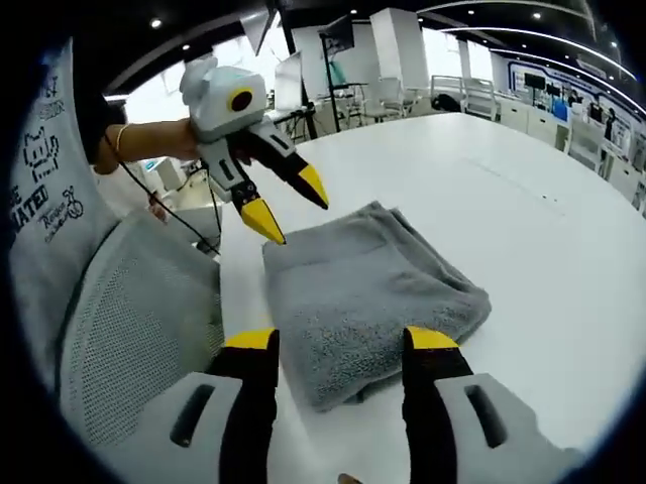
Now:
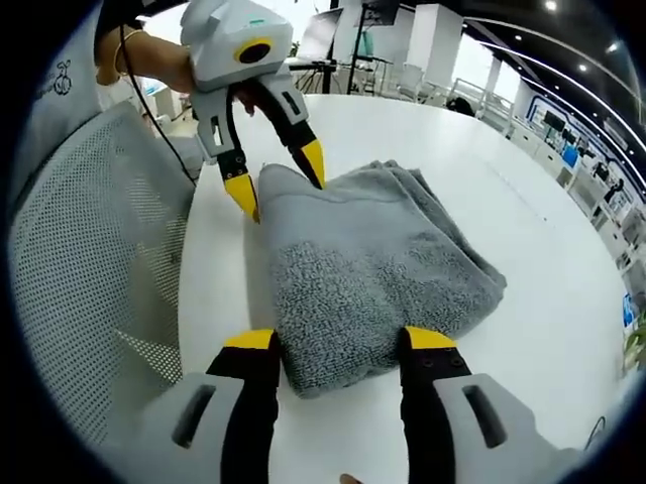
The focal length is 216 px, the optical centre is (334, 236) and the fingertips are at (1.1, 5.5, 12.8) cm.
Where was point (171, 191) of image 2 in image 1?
[197, 273]
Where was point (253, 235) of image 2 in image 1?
[269, 301]
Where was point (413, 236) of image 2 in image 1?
[393, 277]
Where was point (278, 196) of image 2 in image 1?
[278, 271]
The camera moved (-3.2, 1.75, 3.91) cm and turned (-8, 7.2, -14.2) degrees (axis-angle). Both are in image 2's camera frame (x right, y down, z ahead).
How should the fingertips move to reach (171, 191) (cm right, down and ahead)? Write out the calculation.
Same point in image 1: (197, 273)
Lens distortion: too large to triangulate
Estimated depth ≈ 20.0 cm
Right of the camera ≈ -19.7 cm
Down from the camera ≈ -5.5 cm
Offset = (right, down, depth) - fingertips = (-19.7, -5.5, 20.0) - (1.1, 5.5, 12.8) = (-20.8, -11.0, 7.2) cm
Between the fingers? no
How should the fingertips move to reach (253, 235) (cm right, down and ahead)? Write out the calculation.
Same point in image 1: (269, 301)
Lens distortion: too large to triangulate
Estimated depth ≈ 19.3 cm
Right of the camera ≈ -7.6 cm
Down from the camera ≈ -0.1 cm
Offset = (right, down, depth) - fingertips = (-7.6, -0.1, 19.3) - (1.1, 5.5, 12.8) = (-8.7, -5.6, 6.5) cm
Between the fingers? no
